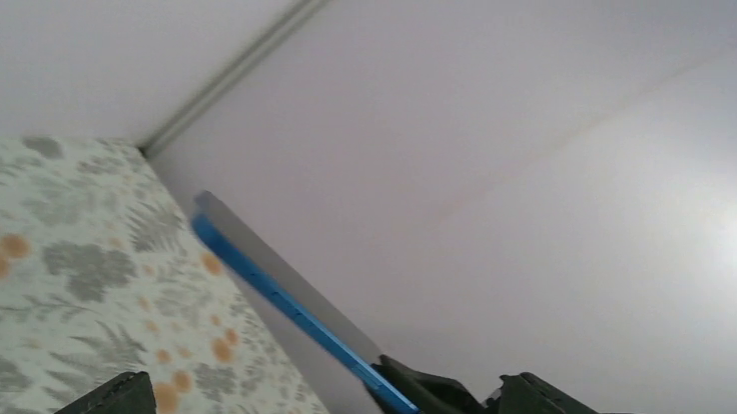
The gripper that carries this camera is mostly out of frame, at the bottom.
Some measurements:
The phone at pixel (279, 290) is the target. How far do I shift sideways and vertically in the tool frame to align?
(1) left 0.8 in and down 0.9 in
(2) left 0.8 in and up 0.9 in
1

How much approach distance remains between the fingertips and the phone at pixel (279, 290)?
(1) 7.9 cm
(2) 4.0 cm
1

